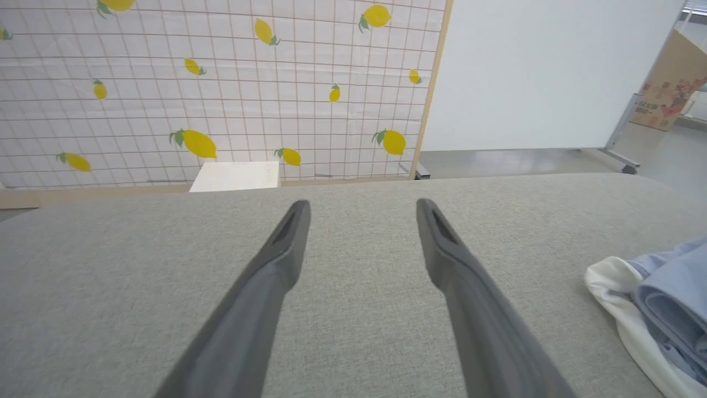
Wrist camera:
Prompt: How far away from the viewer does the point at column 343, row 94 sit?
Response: 783 millimetres

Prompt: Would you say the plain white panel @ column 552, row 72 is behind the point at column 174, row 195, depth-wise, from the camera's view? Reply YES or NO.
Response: YES

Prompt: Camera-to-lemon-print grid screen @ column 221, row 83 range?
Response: 705 millimetres

